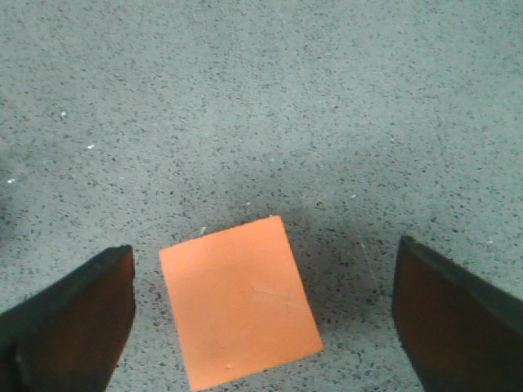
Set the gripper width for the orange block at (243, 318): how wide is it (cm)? 5.7 centimetres
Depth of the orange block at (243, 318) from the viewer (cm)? 17.4 centimetres
